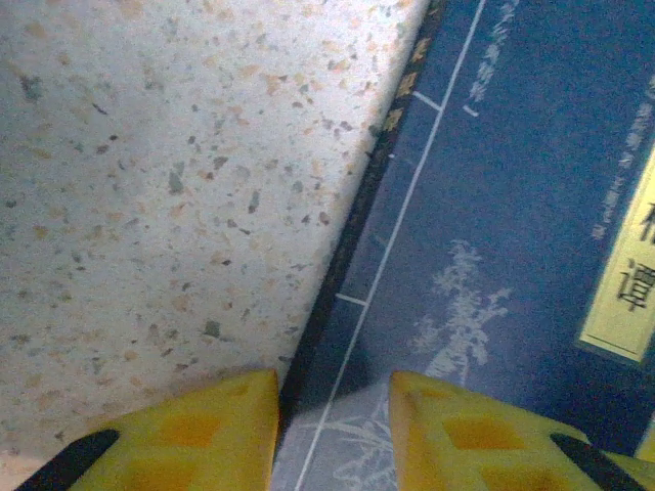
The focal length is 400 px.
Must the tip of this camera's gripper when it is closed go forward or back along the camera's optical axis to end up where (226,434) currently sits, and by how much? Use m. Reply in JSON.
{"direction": "back", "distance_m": 0.029}

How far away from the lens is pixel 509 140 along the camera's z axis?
10.4cm

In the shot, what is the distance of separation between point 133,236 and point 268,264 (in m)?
0.028

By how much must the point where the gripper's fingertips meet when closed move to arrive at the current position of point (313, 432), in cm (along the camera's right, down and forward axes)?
(-0.5, 1.1, 0.2)

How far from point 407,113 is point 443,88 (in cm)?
1.2

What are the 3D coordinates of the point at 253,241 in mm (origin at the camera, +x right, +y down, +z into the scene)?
(-16, -1, 85)

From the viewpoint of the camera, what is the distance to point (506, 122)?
0.103m

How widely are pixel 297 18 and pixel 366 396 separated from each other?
88mm

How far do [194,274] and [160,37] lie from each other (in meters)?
0.044

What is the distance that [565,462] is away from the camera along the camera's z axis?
56 millimetres

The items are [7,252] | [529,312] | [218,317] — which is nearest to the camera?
[7,252]

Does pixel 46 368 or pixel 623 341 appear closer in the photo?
pixel 46 368

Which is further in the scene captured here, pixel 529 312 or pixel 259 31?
pixel 529 312

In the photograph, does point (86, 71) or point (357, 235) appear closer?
point (86, 71)

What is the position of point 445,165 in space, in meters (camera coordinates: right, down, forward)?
(0.029, -0.020, 0.098)

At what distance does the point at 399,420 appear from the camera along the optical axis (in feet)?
0.249

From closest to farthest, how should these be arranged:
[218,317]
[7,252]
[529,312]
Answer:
[7,252]
[218,317]
[529,312]

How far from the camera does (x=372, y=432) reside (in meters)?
0.102

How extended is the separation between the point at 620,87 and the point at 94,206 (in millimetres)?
141

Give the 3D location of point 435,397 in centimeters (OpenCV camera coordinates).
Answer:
(2.0, 2.9, 7.5)

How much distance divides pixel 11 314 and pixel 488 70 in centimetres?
11.2

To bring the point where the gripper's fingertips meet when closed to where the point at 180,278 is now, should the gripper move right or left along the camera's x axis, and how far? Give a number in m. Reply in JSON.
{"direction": "left", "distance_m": 0.030}

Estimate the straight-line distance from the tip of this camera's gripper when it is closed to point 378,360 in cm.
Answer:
1.4

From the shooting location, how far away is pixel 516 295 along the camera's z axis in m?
0.114

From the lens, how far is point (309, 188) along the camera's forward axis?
9.0cm

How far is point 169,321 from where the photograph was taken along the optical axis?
7.9 centimetres

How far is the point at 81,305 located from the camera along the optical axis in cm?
7.0
